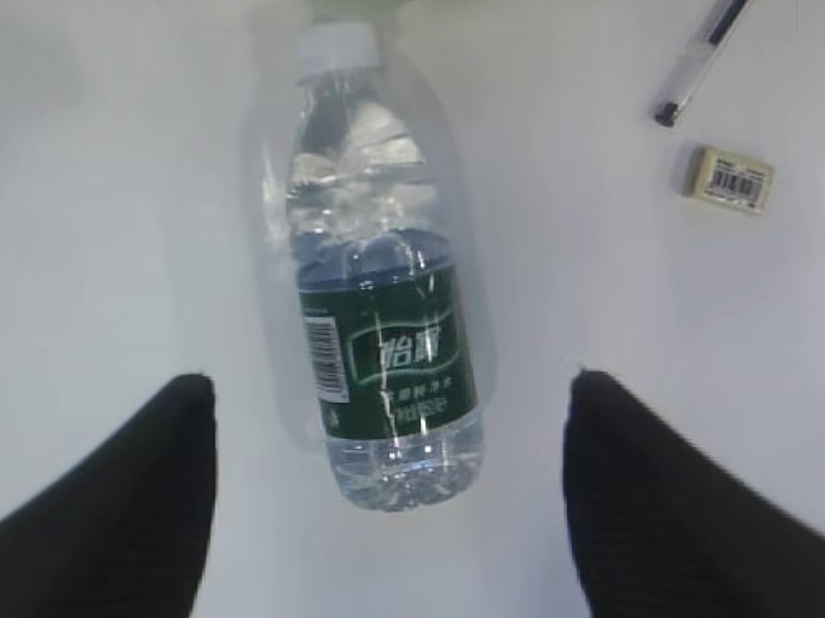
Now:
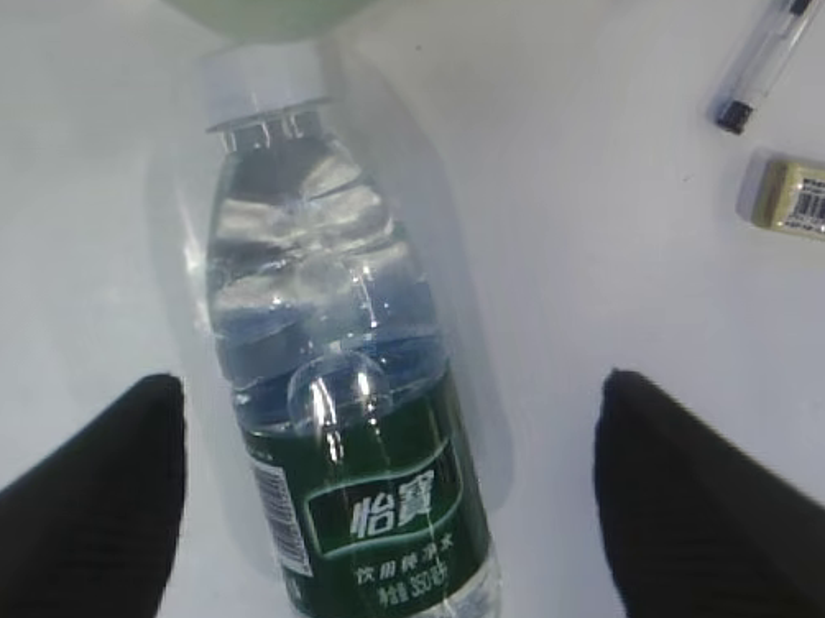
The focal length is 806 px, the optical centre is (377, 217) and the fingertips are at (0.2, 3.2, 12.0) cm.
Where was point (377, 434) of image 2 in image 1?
[403, 293]
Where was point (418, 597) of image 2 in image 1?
[424, 418]
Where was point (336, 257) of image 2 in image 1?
[379, 177]
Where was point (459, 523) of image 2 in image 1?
[456, 373]
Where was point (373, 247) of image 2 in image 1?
[405, 174]
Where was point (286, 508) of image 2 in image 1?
[333, 349]
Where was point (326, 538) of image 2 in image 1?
[362, 368]
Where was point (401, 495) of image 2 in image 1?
[417, 340]
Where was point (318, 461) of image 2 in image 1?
[362, 309]
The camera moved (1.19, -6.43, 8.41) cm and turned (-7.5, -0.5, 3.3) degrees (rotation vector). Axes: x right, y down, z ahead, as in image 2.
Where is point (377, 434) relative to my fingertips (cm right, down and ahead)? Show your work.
Match in image 1: (403, 293)
Lens distortion: small
Without the rotation = (403, 293) rotated by (7.5, 0.5, -3.3) degrees = (411, 186)
Disparity in y = 186 - 434 = -248 px
Pixels from centre = 186 - 217 = -31 px
Depth = (focal length * move down - pixels from centre * move ahead) / disparity = (806 * (-6.43) - (-31) * 8.41) / (-248) = (-5182.58 - (-260.71)) / (-248) = -4921.87 / (-248) = 19.8 cm
Right of the camera = (x - centre x) * depth / focal length = (377 - 377) * 19.8 / 806 = 0.0 cm
Down from the camera = (y - centre y) * depth / focal length = (434 - 217) * 19.8 / 806 = 5.3 cm
From the fingertips = (right, down, depth) - fingertips = (0.0, 5.3, 19.8) - (0.2, 3.2, 12.0) = (-0.2, 2.1, 7.8) cm
Between the fingers? no
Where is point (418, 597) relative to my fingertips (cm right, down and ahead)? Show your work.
Match in image 1: (424, 418)
Lens distortion: small
Without the rotation = (424, 418) rotated by (7.5, 0.5, -3.3) degrees = (438, 306)
Disparity in y = 306 - 597 = -291 px
Pixels from centre = 306 - 217 = 89 px
Depth = (focal length * move down - pixels from centre * move ahead) / disparity = (806 * (-6.43) - 89 * 8.41) / (-291) = (-5182.58 - 748.49) / (-291) = -5931.07 / (-291) = 20.4 cm
Right of the camera = (x - centre x) * depth / focal length = (418 - 377) * 20.4 / 806 = 1.0 cm
Down from the camera = (y - centre y) * depth / focal length = (597 - 217) * 20.4 / 806 = 9.6 cm
From the fingertips = (right, down, depth) - fingertips = (1.0, 9.6, 20.4) - (0.2, 3.2, 12.0) = (0.8, 6.4, 8.4) cm
Between the fingers? no
